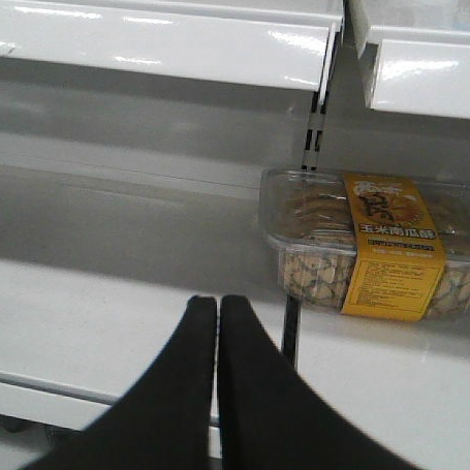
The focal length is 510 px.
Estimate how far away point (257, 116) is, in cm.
62.8
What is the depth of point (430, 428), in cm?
39.5
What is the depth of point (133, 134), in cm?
67.9
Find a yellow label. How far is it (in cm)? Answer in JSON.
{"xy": [400, 263], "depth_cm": 43.7}
